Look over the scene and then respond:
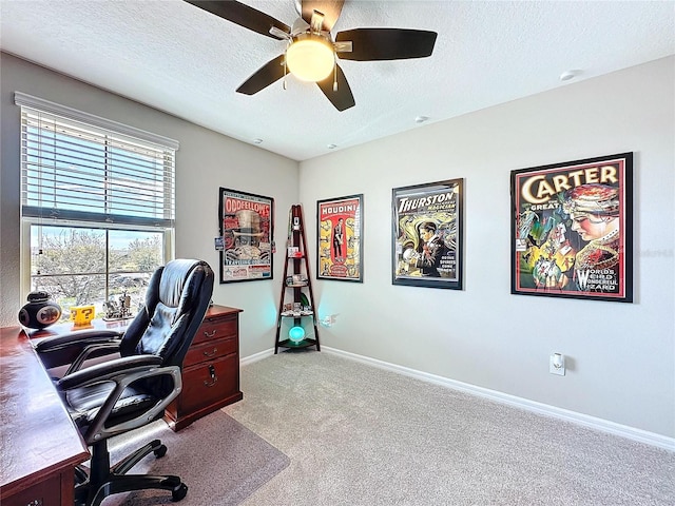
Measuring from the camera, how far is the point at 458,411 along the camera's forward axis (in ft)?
7.96

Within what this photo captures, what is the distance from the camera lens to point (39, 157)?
81.5 inches

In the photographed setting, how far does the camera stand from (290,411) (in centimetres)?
240

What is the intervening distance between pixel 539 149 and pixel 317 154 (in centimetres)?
242

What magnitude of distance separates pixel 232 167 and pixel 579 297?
3444 millimetres

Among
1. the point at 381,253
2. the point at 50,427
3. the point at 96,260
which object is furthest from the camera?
the point at 381,253

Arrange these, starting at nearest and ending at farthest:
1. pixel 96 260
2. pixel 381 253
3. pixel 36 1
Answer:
pixel 36 1
pixel 96 260
pixel 381 253

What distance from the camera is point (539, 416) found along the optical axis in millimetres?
2352

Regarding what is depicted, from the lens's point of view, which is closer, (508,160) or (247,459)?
(247,459)

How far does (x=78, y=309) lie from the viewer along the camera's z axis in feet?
7.00

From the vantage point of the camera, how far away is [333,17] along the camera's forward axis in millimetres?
1478

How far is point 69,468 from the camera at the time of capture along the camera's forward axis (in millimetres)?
726

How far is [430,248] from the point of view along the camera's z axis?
2977mm

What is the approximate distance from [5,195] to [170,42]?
4.76ft

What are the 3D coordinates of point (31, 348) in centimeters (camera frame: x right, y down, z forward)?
(-162, 51, 159)

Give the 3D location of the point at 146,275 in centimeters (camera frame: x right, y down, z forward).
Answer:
(-171, 20, 268)

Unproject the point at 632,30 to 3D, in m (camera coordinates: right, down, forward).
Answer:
(1.69, -1.28, 1.72)

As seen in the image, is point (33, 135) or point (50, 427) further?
point (33, 135)

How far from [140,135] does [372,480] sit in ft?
10.2

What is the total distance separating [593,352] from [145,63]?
378cm

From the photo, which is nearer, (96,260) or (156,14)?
(156,14)

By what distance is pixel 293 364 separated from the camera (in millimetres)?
3418

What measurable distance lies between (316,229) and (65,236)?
2.45 metres
